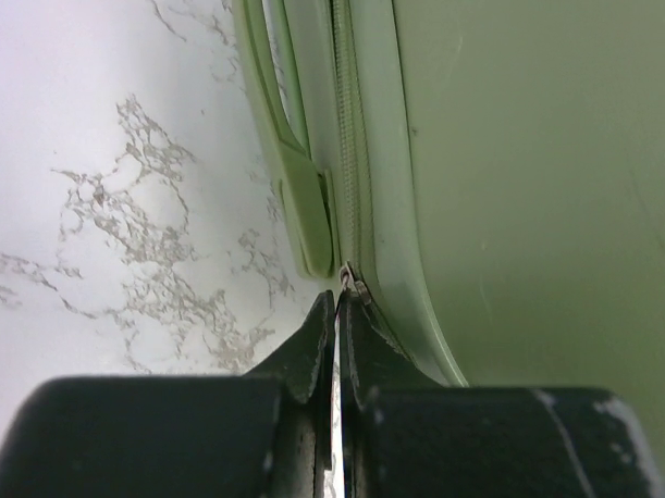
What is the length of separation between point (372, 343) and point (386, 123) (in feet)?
0.197

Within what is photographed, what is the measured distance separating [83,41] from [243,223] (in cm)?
12.7

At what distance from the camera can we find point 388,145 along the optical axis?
0.391ft

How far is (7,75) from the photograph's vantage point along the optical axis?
8.44 inches

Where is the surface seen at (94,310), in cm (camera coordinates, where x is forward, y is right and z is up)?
(21.1, -11.7, -3.0)

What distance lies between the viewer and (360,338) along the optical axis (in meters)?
0.101

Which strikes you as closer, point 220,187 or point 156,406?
point 156,406

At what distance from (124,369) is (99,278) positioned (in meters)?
0.047

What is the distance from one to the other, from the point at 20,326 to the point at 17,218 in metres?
0.052

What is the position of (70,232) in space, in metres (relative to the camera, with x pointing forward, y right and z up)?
(0.213, -0.130, 0.008)

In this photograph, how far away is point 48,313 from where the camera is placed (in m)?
0.205

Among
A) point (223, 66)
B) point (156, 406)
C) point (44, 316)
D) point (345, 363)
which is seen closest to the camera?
point (156, 406)

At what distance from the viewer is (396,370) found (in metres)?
0.082

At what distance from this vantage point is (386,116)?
117 millimetres

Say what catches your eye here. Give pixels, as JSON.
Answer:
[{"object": "side handle", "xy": [298, 194]}]

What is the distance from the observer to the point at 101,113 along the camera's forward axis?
0.739 feet

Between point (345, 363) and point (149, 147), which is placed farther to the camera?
point (149, 147)

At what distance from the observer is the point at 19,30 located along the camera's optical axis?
21.9cm
